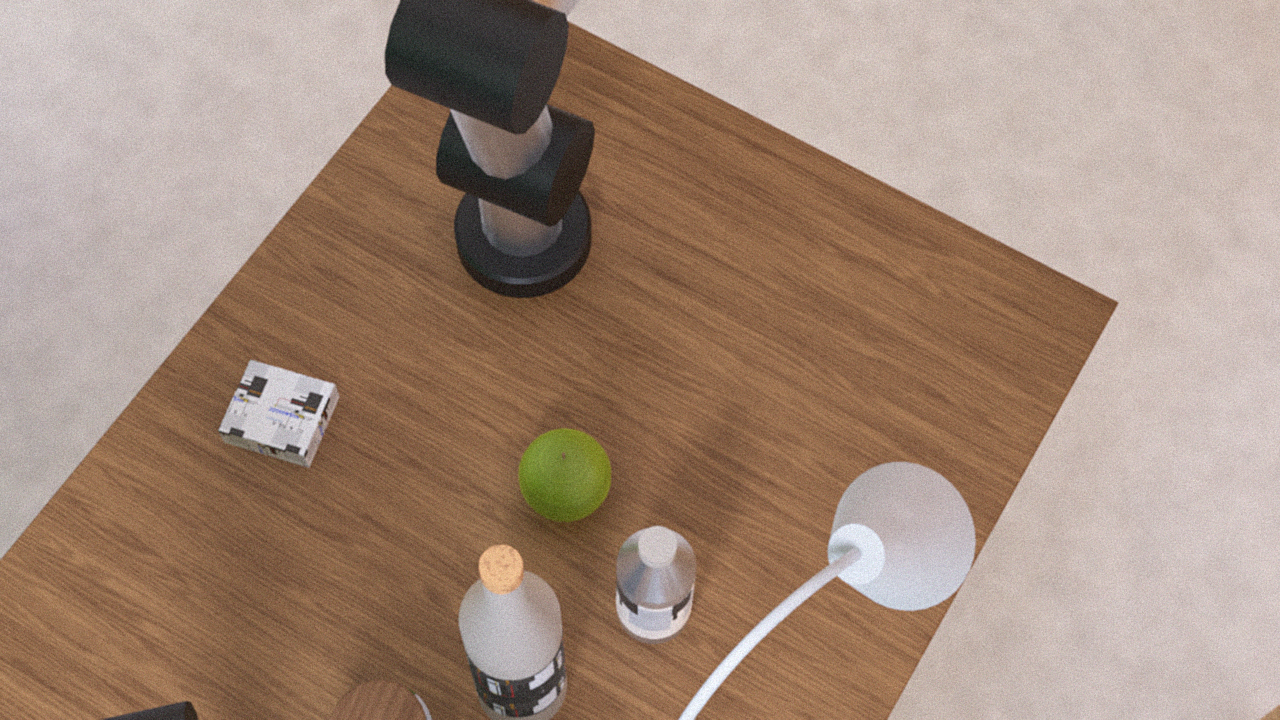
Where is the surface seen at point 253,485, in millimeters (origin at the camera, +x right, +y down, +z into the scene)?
(-342, 111, 1528)

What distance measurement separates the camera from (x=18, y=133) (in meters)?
2.680

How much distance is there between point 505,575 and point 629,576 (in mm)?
209

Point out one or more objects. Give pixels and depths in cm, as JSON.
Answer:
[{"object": "bottle", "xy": [655, 584], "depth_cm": 135.9}]

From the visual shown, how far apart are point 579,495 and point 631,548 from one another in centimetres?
10.6

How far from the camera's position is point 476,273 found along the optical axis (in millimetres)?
1599

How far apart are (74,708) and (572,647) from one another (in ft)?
1.369

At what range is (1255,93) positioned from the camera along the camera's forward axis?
9.003 feet

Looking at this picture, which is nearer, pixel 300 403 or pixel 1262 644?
pixel 300 403

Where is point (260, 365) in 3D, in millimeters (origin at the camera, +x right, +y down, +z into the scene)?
(-341, 5, 1548)

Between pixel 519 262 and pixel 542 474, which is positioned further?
pixel 519 262

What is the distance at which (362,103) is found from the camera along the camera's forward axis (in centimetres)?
271.3

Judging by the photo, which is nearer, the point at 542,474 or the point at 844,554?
the point at 844,554

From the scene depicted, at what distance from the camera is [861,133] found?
8.860ft

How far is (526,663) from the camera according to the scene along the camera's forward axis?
1269 mm

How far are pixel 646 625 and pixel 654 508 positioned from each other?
13.3 cm

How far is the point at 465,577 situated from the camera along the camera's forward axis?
4.897 ft

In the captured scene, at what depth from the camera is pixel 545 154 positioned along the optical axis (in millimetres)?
1450
